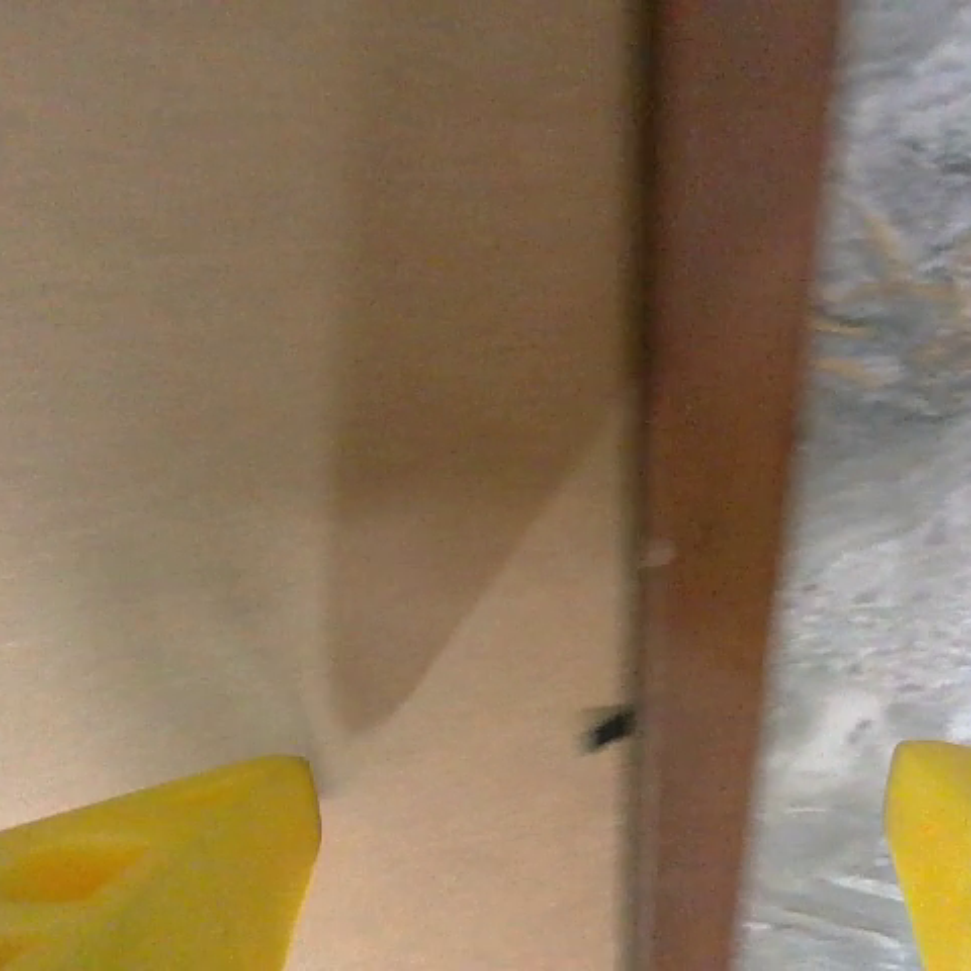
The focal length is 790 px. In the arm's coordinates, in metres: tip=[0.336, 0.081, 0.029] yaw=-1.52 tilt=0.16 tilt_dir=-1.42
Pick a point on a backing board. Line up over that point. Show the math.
Backing board: pixel (243, 302)
Going straight down, the gripper lands at: (577, 690)
Gap right in the picture ~ -0.032 m
Gap up in the picture ~ 0.056 m
Picture right, in the arm's axes = (cos(yaw), sin(yaw)) = (cos(-1.52), sin(-1.52)) = (0.051, -0.999)
Picture up, in the arm's axes = (-sin(yaw), cos(yaw)) = (0.999, 0.051)
Move = gap right * picture right + gap up * picture up = -0.032 * (0.051, -0.999) + 0.056 * (0.999, 0.051) = (0.054, 0.035) m
Goal = tip + move = (0.336, 0.081) + (0.054, 0.035) = (0.390, 0.116) m
Length of the move = sqrt(0.054**2 + 0.035**2) = 0.064 m
Lined up before moving (within 0.02 m)? 0.064 >= 0.02, so no
